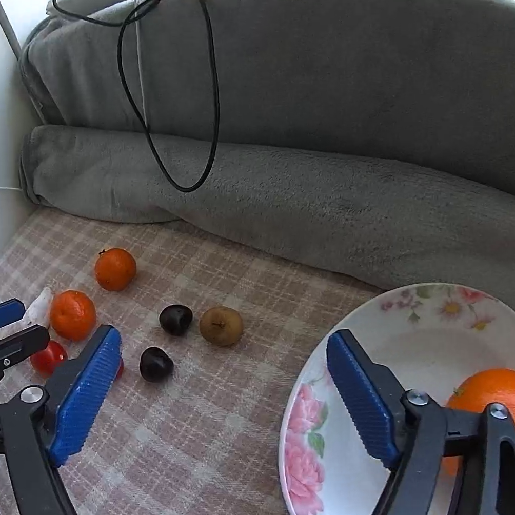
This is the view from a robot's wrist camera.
depth reading for the tomato at [44, 360] (m) = 0.21
the brown fruit at [220, 323] width, estimated (m) = 0.03
closest to lens, the orange at [72, 316] or the brown fruit at [220, 323] = brown fruit
the grey blanket at [372, 66] distance from lens (m) = 0.15
depth at the plate at [437, 335] (m) = 0.16
